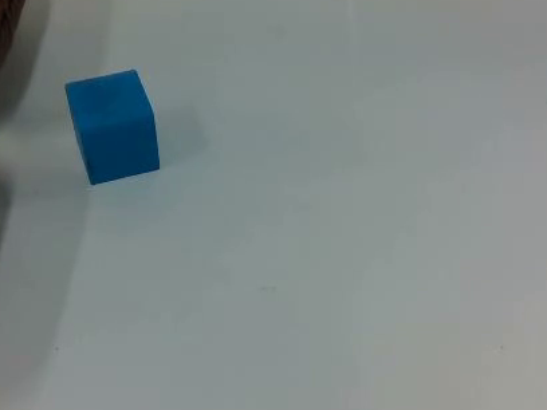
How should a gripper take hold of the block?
By two opposite flat sides
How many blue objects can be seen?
Just one
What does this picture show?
A blue cube sits on a smooth, pale surface, with a bit of something dark brown at the top left corner.
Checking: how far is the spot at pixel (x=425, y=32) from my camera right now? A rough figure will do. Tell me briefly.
It's roughly 67 centimeters from the lens.
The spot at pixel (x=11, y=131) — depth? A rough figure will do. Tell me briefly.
That's 58 centimeters.
